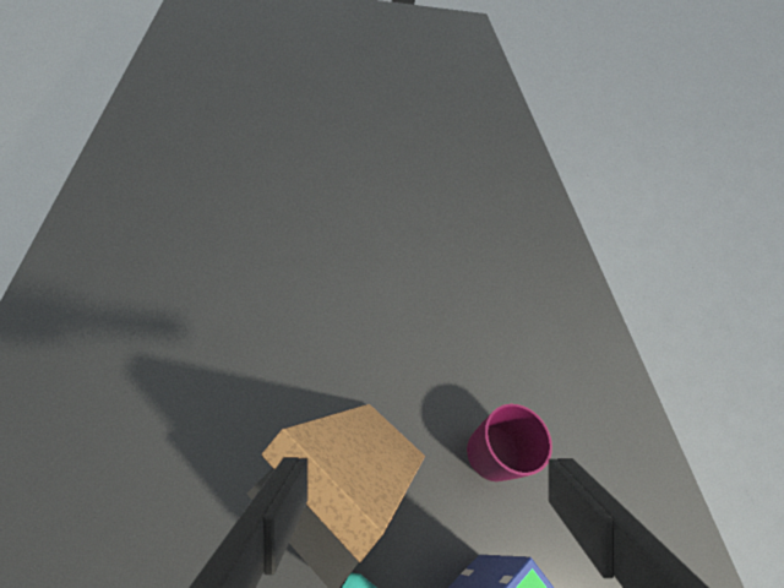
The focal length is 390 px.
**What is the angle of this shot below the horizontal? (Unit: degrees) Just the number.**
56

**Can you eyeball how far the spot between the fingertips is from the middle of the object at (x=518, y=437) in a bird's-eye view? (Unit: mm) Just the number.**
114

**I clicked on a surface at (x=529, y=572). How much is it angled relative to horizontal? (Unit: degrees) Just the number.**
1

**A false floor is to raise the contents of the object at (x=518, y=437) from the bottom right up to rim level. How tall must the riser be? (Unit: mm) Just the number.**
50

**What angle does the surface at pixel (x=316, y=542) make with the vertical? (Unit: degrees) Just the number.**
90

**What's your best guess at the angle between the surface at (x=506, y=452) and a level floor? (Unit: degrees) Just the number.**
0

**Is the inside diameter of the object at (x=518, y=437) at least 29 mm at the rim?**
Yes.

